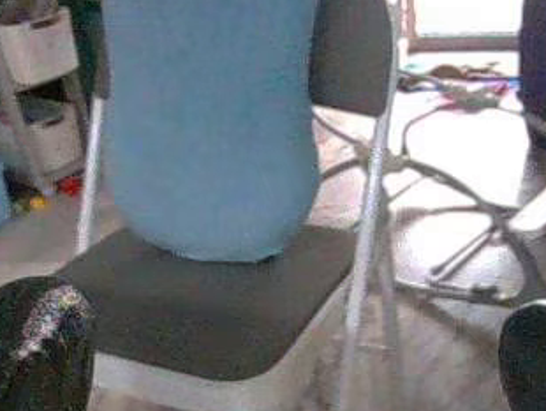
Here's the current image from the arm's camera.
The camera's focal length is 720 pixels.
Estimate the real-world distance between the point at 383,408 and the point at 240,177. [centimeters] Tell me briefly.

About 54.4 centimetres, straight-line.

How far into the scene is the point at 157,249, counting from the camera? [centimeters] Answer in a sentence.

I'd say 94.1 centimetres.

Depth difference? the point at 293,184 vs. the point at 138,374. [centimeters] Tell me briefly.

12.5 centimetres farther.

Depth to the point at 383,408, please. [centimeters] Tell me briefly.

118.7 centimetres from the camera.

